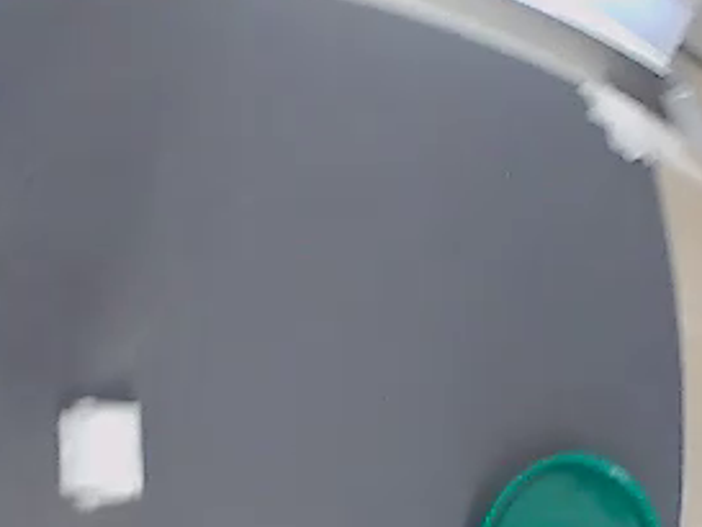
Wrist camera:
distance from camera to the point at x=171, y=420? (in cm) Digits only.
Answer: 21
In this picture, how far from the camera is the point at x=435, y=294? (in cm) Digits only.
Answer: 26
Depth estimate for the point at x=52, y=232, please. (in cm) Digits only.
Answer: 23
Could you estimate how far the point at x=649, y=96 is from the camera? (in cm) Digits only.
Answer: 41
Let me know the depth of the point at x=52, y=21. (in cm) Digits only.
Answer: 29
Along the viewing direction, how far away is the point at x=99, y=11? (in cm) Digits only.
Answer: 30
